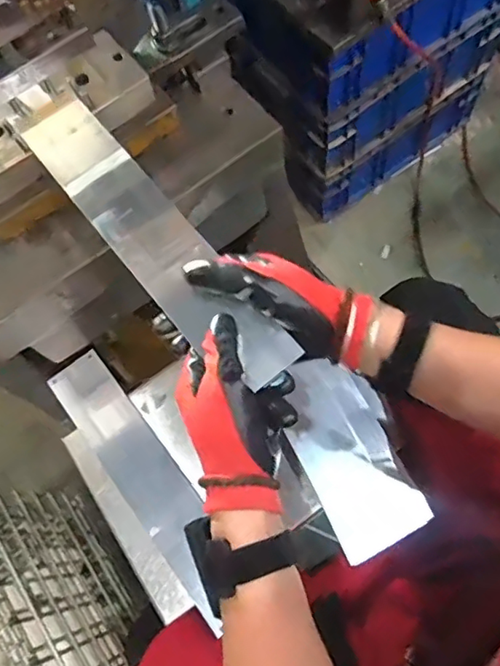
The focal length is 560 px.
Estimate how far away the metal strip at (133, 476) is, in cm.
60.2
